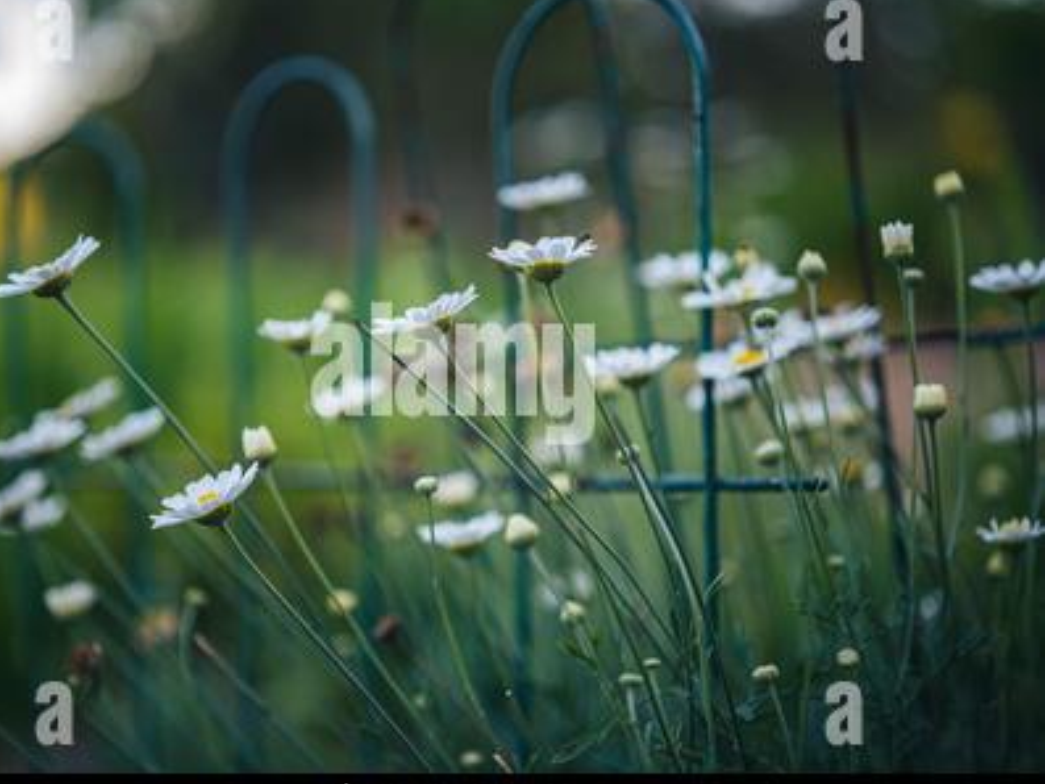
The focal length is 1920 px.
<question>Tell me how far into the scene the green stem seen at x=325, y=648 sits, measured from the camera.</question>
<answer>62.6 centimetres</answer>
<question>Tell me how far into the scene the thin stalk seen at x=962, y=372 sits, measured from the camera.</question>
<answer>68.3 centimetres</answer>
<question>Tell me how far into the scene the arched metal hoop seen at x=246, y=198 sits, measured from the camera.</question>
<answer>107.4 centimetres</answer>
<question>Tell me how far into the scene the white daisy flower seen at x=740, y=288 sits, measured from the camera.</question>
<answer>71.1 centimetres</answer>
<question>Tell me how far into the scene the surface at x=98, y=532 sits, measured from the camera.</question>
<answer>141.2 centimetres</answer>
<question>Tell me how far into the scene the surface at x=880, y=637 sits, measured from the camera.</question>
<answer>68.4 centimetres</answer>
